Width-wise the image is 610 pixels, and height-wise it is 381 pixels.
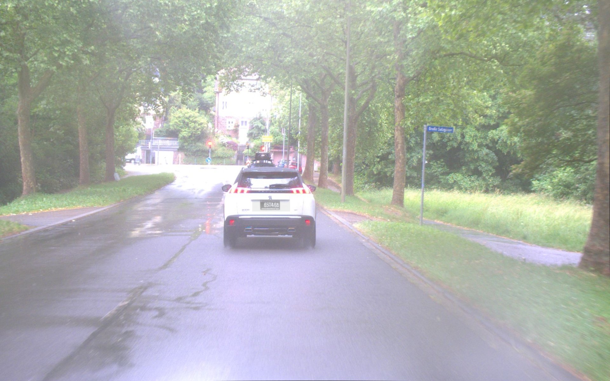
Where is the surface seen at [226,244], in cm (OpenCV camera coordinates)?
(-140, 106, 1985)

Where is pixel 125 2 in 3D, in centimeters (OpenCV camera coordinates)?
(-689, -712, 4230)

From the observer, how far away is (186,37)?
142ft

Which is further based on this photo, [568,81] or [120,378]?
[568,81]

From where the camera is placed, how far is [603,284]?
15.1 metres

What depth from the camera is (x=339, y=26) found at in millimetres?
50603

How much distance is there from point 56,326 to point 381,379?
360 centimetres

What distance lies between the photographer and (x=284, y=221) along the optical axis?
19.7 metres

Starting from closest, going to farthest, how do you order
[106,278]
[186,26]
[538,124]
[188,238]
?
[106,278] → [188,238] → [538,124] → [186,26]

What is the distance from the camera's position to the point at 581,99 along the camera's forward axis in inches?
1073

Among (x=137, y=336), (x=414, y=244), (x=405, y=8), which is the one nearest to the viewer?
(x=137, y=336)

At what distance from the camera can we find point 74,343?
9.26m

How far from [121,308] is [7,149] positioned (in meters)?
43.4

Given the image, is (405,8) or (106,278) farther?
(405,8)

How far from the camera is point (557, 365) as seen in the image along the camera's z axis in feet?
27.0

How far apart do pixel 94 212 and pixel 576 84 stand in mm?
14778

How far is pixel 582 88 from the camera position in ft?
88.8

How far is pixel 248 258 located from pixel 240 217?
7.01 feet

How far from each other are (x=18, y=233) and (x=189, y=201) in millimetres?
5228

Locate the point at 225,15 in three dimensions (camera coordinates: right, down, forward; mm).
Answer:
(-3064, -6717, 43043)

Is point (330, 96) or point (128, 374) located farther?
point (330, 96)

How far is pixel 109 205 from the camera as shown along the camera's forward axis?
3749cm

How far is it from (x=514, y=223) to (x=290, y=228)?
27.2m
